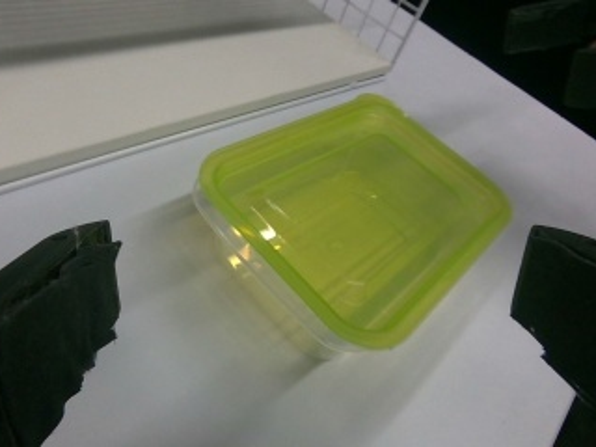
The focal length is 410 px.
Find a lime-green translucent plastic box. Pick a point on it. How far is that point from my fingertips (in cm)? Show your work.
Where the fingertips would meet: at (312, 250), depth ~ 11.4 cm
Lime-green translucent plastic box: at (354, 216), depth ~ 25.4 cm
Ahead = object depth - fingertip depth = 25.4 - 11.4 = 14.0 cm
Right of the fingertips ~ 3.9 cm
Down from the fingertips ~ -1.2 cm
Total distance = sqrt(ahead**2 + right**2 + down**2) = sqrt(14.0**2 + 3.9**2 + (-1.2)**2) = 14.6 cm
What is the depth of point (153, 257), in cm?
19.6
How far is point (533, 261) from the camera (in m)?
0.084
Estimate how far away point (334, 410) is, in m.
0.174
